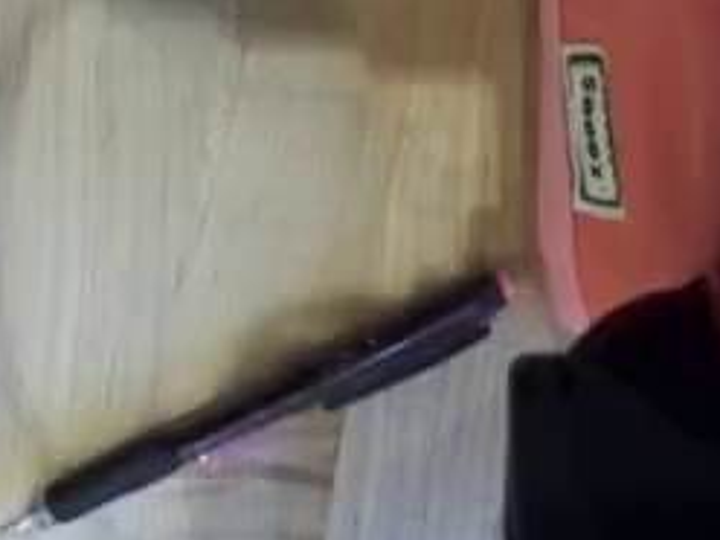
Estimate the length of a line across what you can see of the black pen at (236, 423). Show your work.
True span ~ 14.6 cm
Edge pixels: (8, 534), (508, 293)
Apparent span = sqrt((508 - 8)**2 + (534 - 293)**2) = 555 px
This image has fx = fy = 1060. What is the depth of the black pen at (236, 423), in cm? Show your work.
Depth = focal length * true span / apparent span = 1060 * 14.6 / 555 = 27.9 cm
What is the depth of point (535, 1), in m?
0.264
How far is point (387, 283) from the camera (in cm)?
27.2
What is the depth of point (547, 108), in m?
0.259
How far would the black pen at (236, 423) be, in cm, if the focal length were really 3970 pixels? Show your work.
Depth = focal length * true span / apparent span = 3970 * 14.6 / 555 = 104.4 cm
